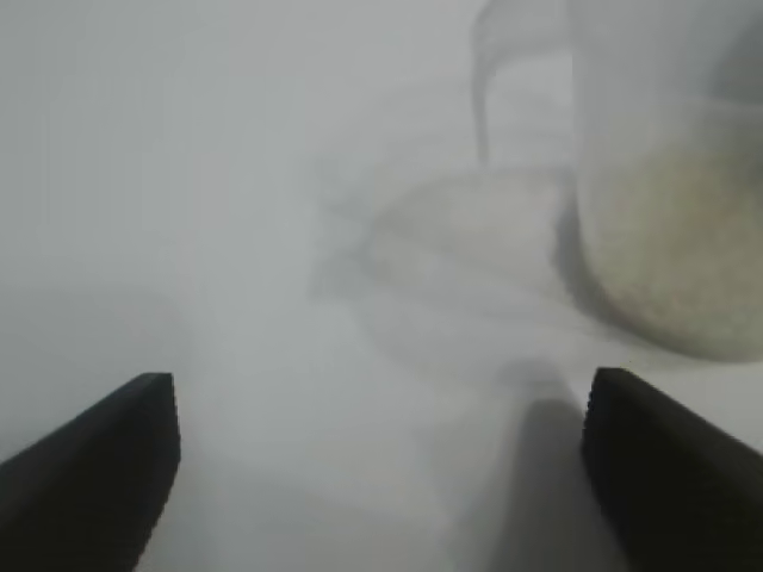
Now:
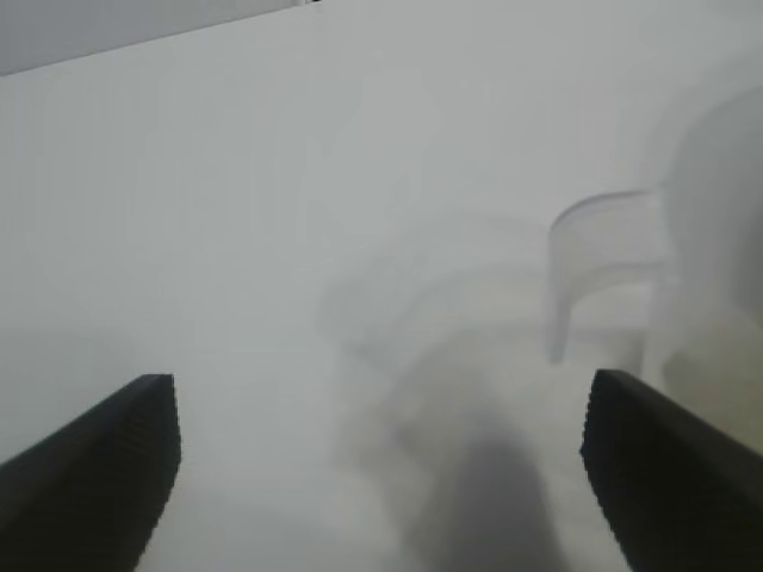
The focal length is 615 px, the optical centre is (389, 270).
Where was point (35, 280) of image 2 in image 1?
[53, 168]
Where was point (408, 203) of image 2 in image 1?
[395, 73]
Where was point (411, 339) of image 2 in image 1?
[397, 191]
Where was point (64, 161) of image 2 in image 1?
[73, 62]
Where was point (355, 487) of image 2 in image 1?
[345, 316]
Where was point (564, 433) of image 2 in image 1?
[533, 259]
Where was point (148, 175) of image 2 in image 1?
[151, 68]
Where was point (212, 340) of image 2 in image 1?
[216, 206]
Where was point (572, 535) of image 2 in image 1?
[535, 339]
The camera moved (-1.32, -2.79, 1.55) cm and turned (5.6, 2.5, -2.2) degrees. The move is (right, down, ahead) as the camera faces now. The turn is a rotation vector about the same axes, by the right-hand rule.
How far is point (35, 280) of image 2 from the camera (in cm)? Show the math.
Match in image 1: (53, 168)
Lens distortion: small
With the camera's turn undone = (53, 168) rotated by (-5.6, -2.5, 2.2) degrees = (25, 214)
Disparity in y = 214 − 280 = -66 px
Pixels from centre = 214 − 270 = -56 px
Depth = (focal length × move down − pixels from centre × move ahead) / disparity = (615 × (-2.79) − (-56) × 1.55) / (-66) = (-1715.85 − (-86.8)) / (-66) = -1629.05 / (-66) = 24.7 cm
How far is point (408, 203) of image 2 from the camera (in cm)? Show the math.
Match in image 1: (395, 73)
Lens distortion: small
With the camera's turn undone = (395, 73) rotated by (-5.6, -2.5, 2.2) degrees = (375, 137)
Disparity in y = 137 − 203 = -66 px
Pixels from centre = 137 − 270 = -133 px
Depth = (focal length × move down − pixels from centre × move ahead) / disparity = (615 × (-2.79) − (-133) × 1.55) / (-66) = (-1715.85 − (-206.15)) / (-66) = -1509.7 / (-66) = 22.9 cm
